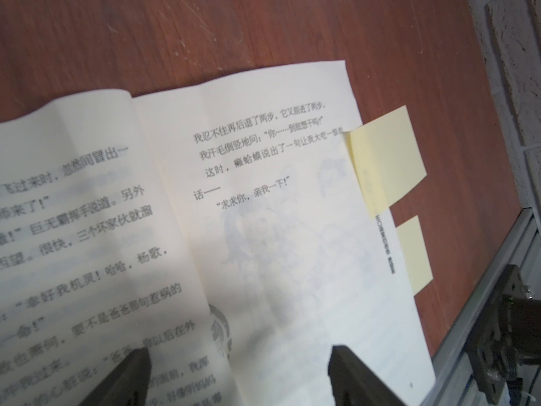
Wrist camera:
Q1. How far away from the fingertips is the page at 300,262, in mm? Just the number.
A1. 64

